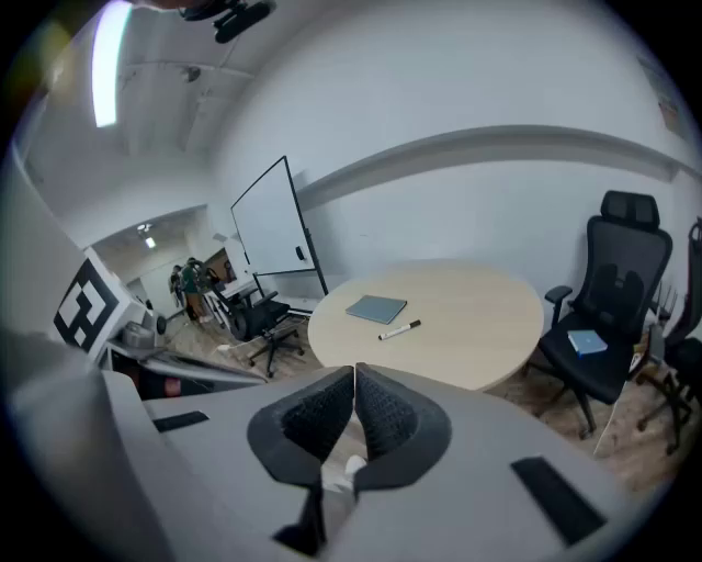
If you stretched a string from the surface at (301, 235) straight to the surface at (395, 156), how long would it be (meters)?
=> Roughly 0.93 m.
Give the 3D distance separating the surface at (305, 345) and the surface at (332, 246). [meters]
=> Roughly 1.24 m.
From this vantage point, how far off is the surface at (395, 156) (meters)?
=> Roughly 0.97 m.
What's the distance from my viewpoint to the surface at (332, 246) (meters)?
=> Roughly 1.59 m.
